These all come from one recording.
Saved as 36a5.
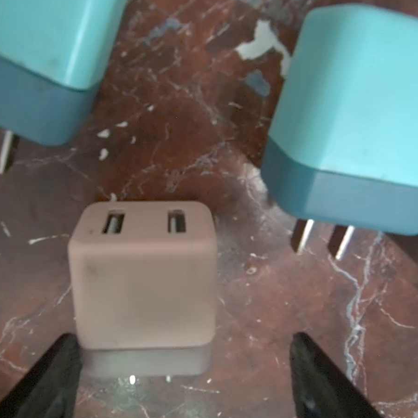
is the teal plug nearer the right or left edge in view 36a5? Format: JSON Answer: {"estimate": "right"}
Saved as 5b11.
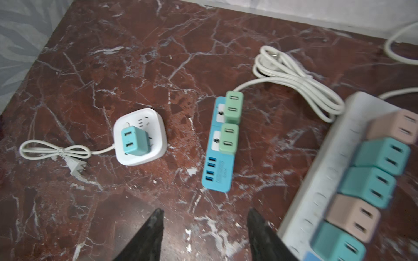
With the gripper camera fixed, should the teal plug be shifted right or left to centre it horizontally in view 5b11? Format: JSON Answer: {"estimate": "right"}
